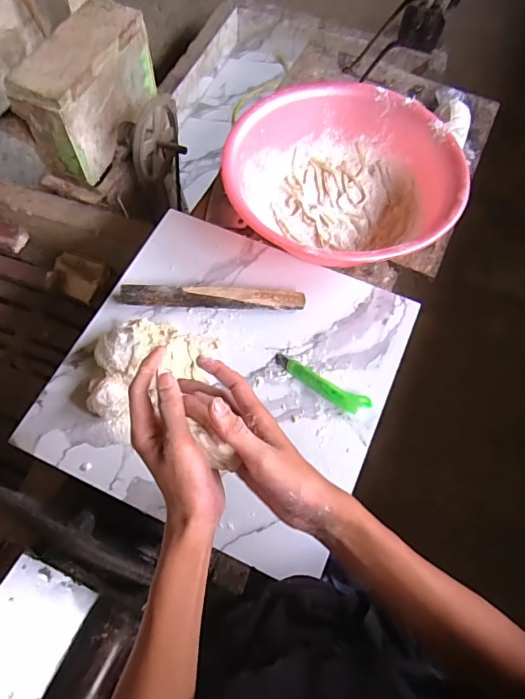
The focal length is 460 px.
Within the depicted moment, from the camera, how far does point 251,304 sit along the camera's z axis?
765 mm

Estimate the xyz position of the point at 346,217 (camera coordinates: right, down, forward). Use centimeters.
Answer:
(16.1, -25.3, 88.2)

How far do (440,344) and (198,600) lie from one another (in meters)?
1.802

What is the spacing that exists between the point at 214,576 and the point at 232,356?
1.979 ft

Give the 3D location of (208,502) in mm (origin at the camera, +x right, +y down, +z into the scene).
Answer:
(-44, 124, 375)

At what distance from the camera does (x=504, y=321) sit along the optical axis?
188.8 cm

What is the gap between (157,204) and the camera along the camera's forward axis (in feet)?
4.234

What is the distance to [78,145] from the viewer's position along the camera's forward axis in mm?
1015

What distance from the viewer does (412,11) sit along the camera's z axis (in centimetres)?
75.9

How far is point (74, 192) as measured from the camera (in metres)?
1.128

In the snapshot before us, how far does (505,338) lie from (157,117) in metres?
1.560

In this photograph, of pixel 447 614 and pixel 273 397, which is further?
pixel 273 397

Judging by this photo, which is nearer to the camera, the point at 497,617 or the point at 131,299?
the point at 497,617

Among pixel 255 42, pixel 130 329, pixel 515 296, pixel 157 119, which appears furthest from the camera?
pixel 255 42

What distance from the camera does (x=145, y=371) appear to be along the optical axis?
392mm

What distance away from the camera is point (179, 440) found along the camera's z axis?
14.39 inches

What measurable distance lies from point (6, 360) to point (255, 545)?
0.836m

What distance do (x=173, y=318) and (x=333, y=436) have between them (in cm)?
32.6

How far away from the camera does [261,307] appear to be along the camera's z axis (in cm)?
77.6

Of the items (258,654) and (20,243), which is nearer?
(258,654)

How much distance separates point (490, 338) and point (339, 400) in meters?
1.460

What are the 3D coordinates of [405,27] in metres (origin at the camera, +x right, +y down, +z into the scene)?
(0.241, -0.542, 0.777)

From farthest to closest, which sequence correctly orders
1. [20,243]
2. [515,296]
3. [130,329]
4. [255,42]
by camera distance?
[255,42] → [515,296] → [20,243] → [130,329]
